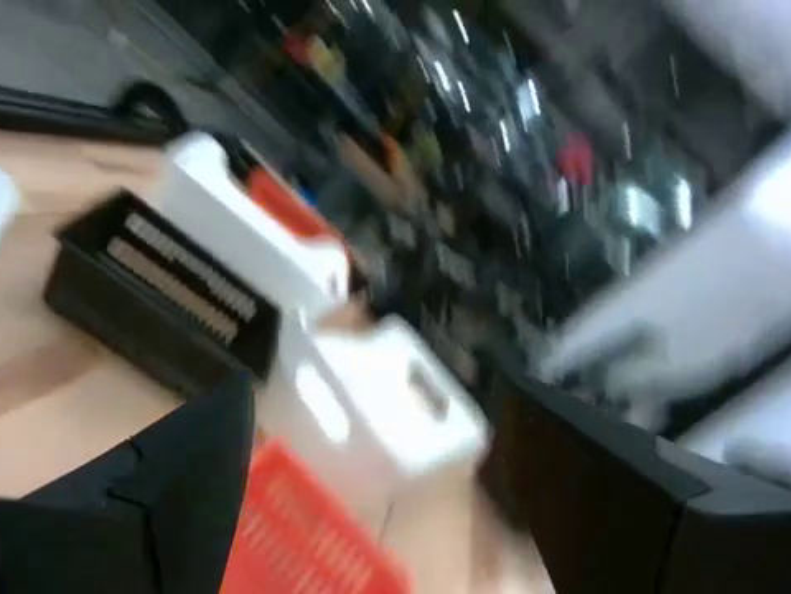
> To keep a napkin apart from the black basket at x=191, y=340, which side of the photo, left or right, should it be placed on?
right
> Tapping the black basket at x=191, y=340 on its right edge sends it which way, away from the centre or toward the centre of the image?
away from the centre
